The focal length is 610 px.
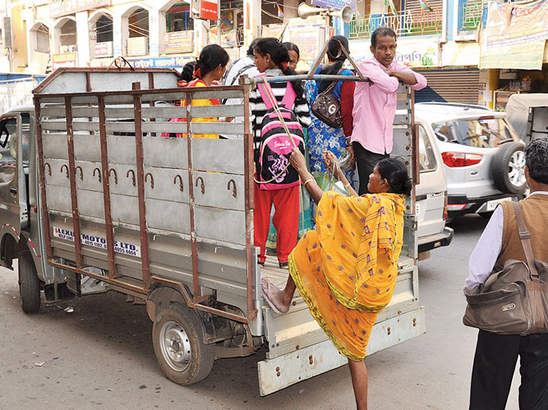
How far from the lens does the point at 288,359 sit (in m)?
3.53

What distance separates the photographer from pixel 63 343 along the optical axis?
197 inches

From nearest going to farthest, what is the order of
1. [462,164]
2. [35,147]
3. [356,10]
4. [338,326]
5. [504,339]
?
[504,339] → [338,326] → [35,147] → [462,164] → [356,10]

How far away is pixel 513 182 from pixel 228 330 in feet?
18.8

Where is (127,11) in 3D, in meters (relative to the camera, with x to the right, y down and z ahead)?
(-6.00, -7.94, 25.36)

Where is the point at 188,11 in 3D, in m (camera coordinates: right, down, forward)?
(-3.47, -7.91, 25.09)

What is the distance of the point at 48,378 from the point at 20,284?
161 centimetres

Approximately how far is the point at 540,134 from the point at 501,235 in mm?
12963

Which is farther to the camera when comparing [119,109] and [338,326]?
[119,109]

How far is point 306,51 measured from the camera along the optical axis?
64.6 ft

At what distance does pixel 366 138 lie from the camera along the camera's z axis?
4.47 m

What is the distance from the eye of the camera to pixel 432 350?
475 cm

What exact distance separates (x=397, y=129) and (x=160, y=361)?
2397 mm

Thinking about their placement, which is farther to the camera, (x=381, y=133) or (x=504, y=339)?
(x=381, y=133)

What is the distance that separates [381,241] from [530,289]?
0.79m

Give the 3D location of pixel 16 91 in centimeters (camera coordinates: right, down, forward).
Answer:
(-1002, -443, 2415)

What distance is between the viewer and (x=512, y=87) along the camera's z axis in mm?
17511

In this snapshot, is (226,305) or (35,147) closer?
(226,305)

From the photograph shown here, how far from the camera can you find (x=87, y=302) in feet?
20.0

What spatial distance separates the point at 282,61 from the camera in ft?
14.2

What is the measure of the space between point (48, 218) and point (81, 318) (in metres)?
1.11

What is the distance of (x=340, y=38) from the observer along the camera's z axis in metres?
4.30

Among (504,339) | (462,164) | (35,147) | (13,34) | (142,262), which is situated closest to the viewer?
(504,339)
